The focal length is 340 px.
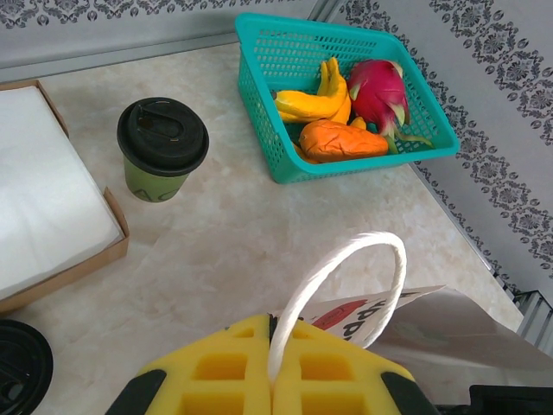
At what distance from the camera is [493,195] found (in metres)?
0.653

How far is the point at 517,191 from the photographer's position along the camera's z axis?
24.46 inches

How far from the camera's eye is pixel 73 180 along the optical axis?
348 mm

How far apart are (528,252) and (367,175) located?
35.9cm

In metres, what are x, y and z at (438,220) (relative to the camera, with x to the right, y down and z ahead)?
(0.314, 0.020, 0.633)

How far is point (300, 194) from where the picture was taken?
52.2 cm

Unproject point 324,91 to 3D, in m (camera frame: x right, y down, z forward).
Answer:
(0.093, -0.207, 0.589)

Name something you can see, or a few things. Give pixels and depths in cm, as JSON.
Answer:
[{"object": "loose black lid", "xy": [17, 367], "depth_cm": 29.1}, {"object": "takeout coffee", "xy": [162, 147], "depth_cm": 32.0}]

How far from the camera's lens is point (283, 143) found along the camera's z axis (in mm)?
407

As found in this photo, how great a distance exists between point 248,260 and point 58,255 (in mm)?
214

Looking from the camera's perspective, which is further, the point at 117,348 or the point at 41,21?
the point at 41,21

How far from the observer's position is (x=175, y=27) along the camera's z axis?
1.794 feet

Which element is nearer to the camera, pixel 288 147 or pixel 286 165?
pixel 288 147

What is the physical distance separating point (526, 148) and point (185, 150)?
586mm

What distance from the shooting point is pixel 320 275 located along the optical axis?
0.073 meters

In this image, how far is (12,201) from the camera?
1.042 ft

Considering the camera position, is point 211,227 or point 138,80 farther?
point 138,80

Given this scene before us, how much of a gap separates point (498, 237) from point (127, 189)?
0.692m
